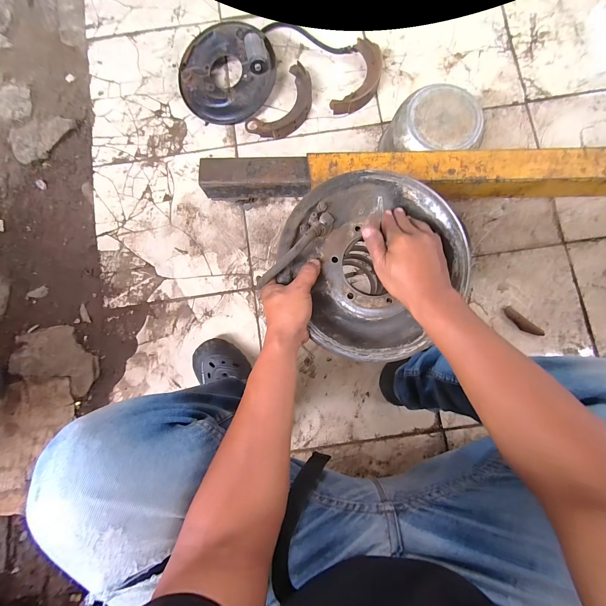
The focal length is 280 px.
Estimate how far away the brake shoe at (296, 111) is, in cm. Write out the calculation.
Edge pixels: (304, 67), (251, 133)
Physical size across the line of sight ~ 23.2 cm
Size in pixels = sqrt((304 - 251)**2 + (133 - 67)**2) = 85 px
Depth = focal length * physical size / size in pixels = 280 * 23.2 / 85 = 76.4 cm
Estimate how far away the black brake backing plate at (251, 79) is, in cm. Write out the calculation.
Edge pixels: (228, 20), (228, 125)
Physical size across the line of sight ~ 27.9 cm
Size in pixels = 125 - 20 = 105 px
Depth = focal length * physical size / size in pixels = 280 * 27.9 / 105 = 74.4 cm
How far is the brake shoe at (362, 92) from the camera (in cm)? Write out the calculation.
Edge pixels: (368, 39), (335, 114)
Physical size across the line of sight ~ 22.4 cm
Size in pixels = sqrt((368 - 335)**2 + (114 - 39)**2) = 82 px
Depth = focal length * physical size / size in pixels = 280 * 22.4 / 82 = 76.5 cm
